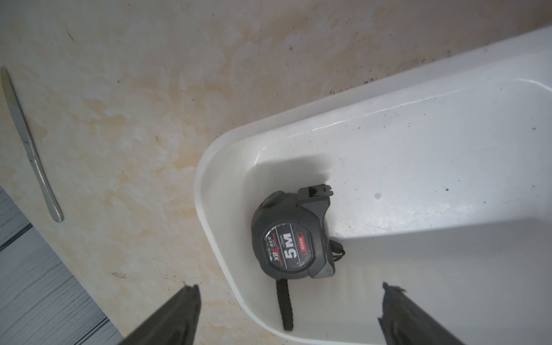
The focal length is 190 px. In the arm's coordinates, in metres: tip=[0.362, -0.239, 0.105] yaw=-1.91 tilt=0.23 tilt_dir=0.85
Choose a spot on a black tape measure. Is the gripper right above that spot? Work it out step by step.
Black tape measure: at (294, 248)
Spot straight below the gripper: (297, 227)
Offset right in the image ≈ -0.002 m
Offset up in the image ≈ -0.016 m
Image right, in the arm's axes = (cos(yaw), sin(yaw)) = (cos(-1.91), sin(-1.91)) = (-0.333, -0.943)
Image up, in the arm's axes = (-sin(yaw), cos(yaw)) = (0.943, -0.333)
Move = offset right × image right + offset up × image up = -0.002 × (-0.333, -0.943) + (-0.016) × (0.943, -0.333) = (-0.014, 0.007) m
Target = tip + move = (0.362, -0.239) + (-0.014, 0.007) = (0.348, -0.232) m
Length of the move = √((-0.014)² + 0.007²) = 0.016 m
Lined up (within 0.02 m)? 0.016 < 0.02, so yes
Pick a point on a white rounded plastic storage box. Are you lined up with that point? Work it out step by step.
White rounded plastic storage box: at (428, 146)
Spot straight below the gripper: (297, 227)
Offset right in the image ≈ 0.088 m
Offset up in the image ≈ 0.053 m
Image right, in the arm's axes = (cos(yaw), sin(yaw)) = (cos(-1.91), sin(-1.91)) = (-0.333, -0.943)
Image up, in the arm's axes = (-sin(yaw), cos(yaw)) = (0.943, -0.333)
Move = offset right × image right + offset up × image up = 0.088 × (-0.333, -0.943) + 0.053 × (0.943, -0.333) = (0.021, -0.101) m
Target = tip + move = (0.362, -0.239) + (0.021, -0.101) = (0.383, -0.340) m
Length of the move = √(0.021² + (-0.101)²) = 0.103 m
Lined up (within 0.02 m)? 0.103 ≥ 0.02, so no
